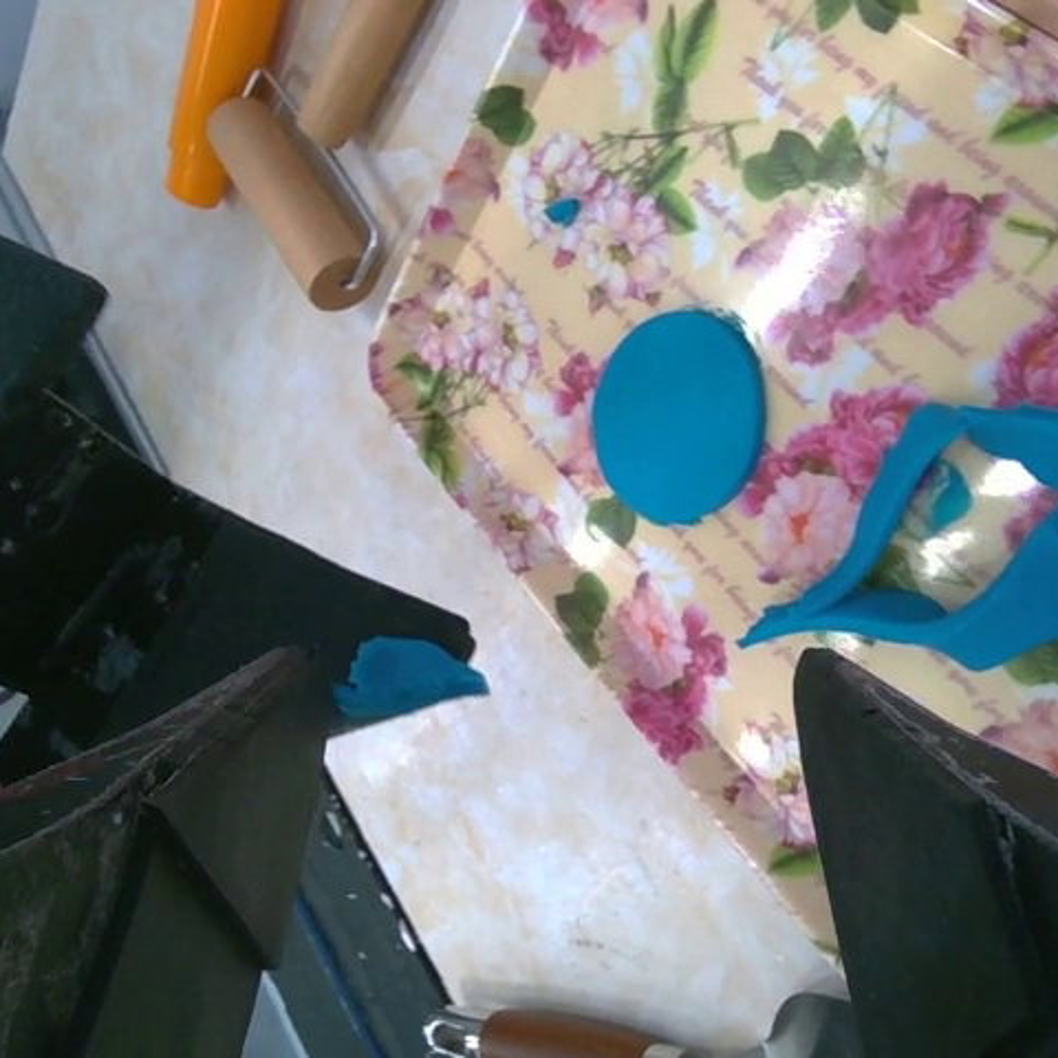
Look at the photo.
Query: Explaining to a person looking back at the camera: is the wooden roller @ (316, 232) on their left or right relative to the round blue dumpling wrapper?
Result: right
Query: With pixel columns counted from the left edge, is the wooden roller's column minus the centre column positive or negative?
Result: negative
